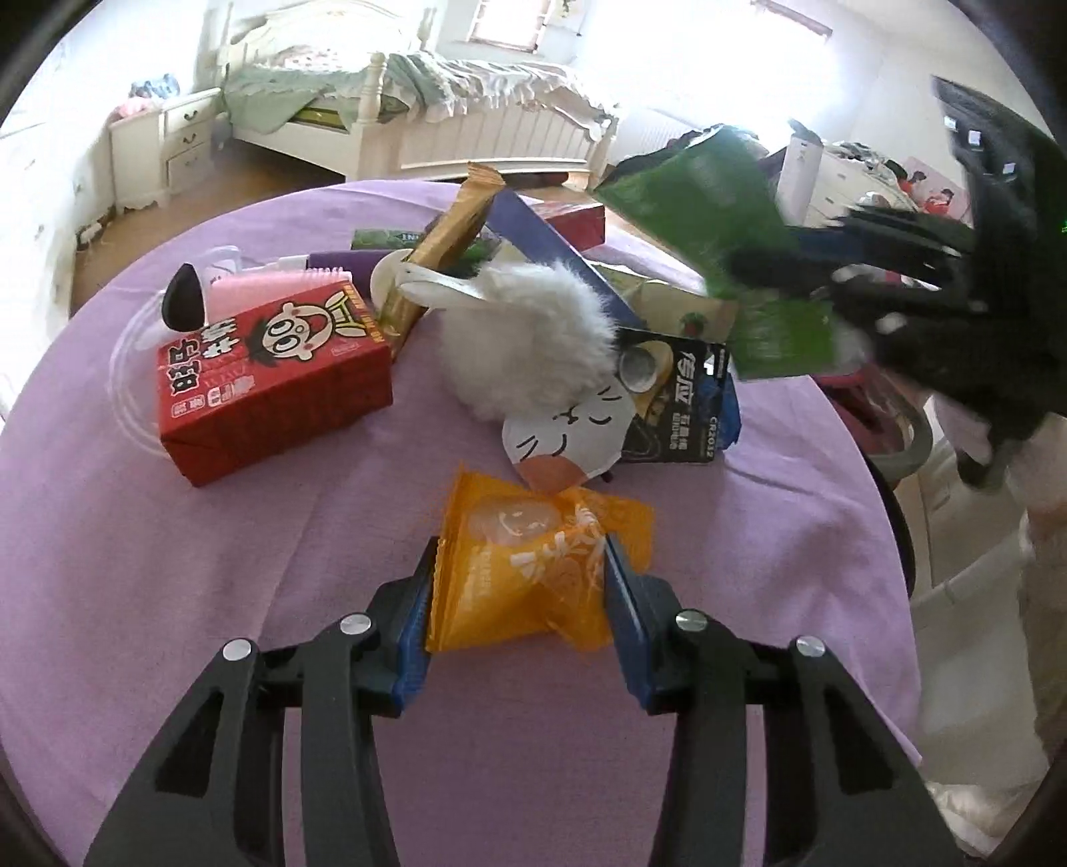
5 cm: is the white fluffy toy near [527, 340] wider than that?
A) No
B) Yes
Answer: B
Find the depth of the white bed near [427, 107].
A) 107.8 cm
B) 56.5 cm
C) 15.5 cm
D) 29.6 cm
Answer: A
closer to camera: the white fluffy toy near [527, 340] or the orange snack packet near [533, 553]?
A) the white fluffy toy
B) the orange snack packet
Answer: B
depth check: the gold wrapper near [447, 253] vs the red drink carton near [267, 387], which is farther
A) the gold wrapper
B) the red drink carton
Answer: A
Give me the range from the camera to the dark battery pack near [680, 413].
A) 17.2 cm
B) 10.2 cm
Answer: A
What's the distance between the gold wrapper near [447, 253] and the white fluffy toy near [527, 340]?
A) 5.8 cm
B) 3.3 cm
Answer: A
